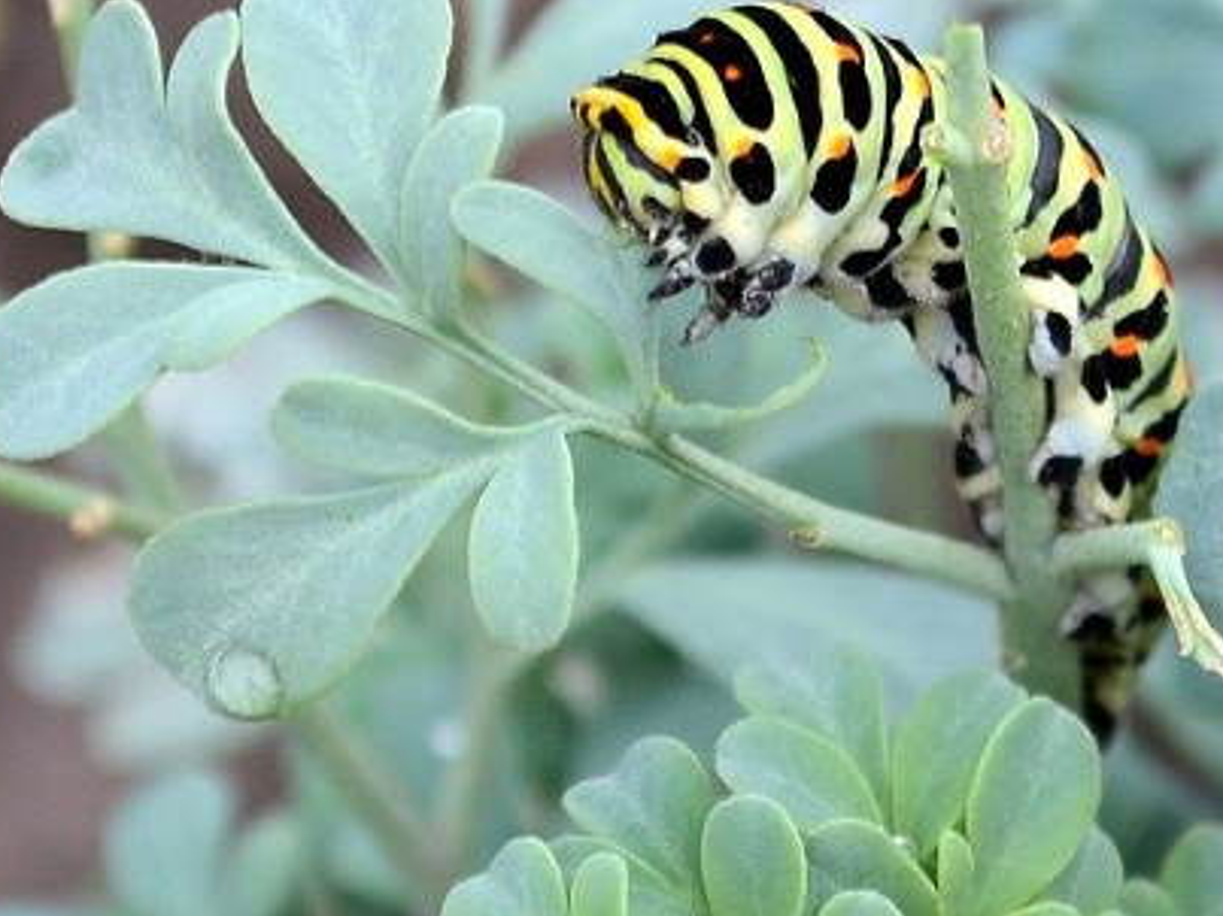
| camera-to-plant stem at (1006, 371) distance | 18 cm. |
